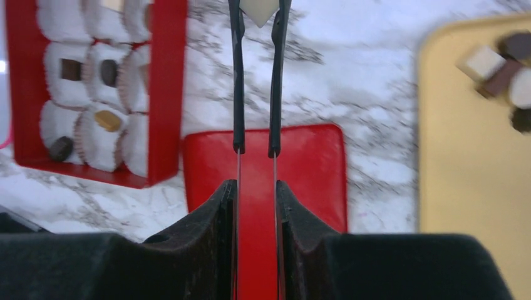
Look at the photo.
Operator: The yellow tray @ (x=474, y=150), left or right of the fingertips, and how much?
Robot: 22.1cm right
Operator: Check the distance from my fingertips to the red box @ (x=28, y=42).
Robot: approx. 38.6cm
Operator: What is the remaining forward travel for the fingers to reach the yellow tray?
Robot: approx. 9.8cm
